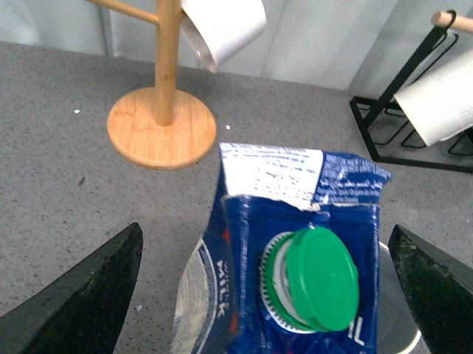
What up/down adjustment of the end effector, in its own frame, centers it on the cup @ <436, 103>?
It's 1.0 inches down in the gripper's frame.
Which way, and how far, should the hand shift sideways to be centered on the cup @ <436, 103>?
8.8 inches to the right or so.
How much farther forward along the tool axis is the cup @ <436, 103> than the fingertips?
The cup @ <436, 103>: 10.3 inches.
